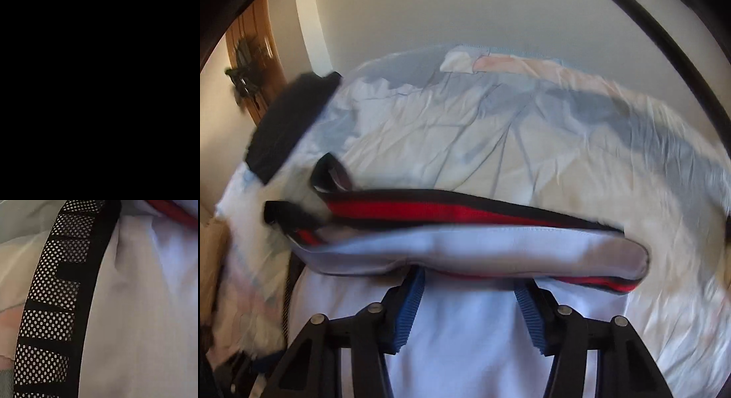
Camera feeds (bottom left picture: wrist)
Measure the straight-line distance from the surface at (x=147, y=248) to the white garment at (x=183, y=337). A rough figure will do. Spell it out. Answer: six centimetres
Measure the straight-line distance from the surface at (x=127, y=382) to the surface at (x=192, y=317). A rough figure will do. Spell it out. Answer: six centimetres
Measure the straight-line distance from the surface at (x=29, y=304) to the surface at (x=157, y=345). A rough figure will do. Spell it out. Answer: eight centimetres
Measure the straight-line distance from the surface at (x=133, y=238) to the surface at (x=164, y=207). A rough figure will do. Spell it out. Answer: three centimetres
What is the distance between the camera and the surface at (x=29, y=304)? A rough figure will do. Spell it out. Answer: thirteen centimetres
